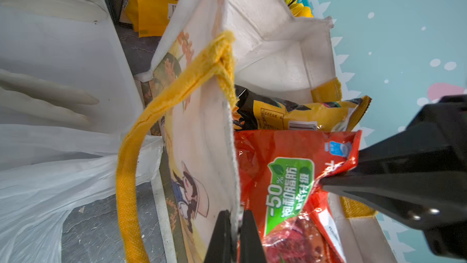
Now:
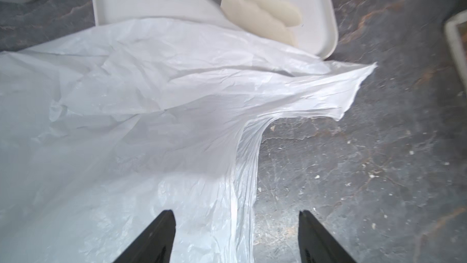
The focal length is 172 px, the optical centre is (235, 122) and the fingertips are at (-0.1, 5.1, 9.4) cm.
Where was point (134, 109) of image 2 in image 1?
out of view
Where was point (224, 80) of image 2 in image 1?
out of view
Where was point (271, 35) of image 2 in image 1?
[57, 118]
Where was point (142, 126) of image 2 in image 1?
out of view
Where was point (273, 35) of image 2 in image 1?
[59, 118]
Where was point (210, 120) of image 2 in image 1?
out of view
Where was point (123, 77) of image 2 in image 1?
out of view
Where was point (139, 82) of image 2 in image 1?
out of view
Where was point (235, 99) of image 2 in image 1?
[4, 203]
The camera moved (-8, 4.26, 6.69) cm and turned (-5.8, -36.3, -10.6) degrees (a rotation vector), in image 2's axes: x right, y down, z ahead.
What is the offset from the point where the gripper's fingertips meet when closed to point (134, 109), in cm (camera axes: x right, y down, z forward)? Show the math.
In image 1: out of view, so can't triangulate
Depth ≈ 16.6 cm
Right of the camera = (x - centre x) · depth / focal length = (134 - 235) · 16.6 / 172 = -9.7 cm
Down from the camera = (y - centre y) · depth / focal length = (109 - 122) · 16.6 / 172 = -1.3 cm
From the fingertips = (right, down, depth) - fingertips = (-9.7, -1.3, 16.6) - (-0.1, 5.1, 9.4) = (-9.6, -6.4, 7.2) cm
Between the fingers? no
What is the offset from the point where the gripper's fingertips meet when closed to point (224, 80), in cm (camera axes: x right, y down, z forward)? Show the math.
In image 1: out of view, so can't triangulate
Depth ≈ 17.4 cm
Right of the camera ≈ -1.1 cm
Down from the camera ≈ -4.0 cm
From the fingertips = (right, down, depth) - fingertips = (-1.1, -4.0, 17.4) - (-0.1, 5.1, 9.4) = (-1.0, -9.1, 8.0) cm
Between the fingers? no
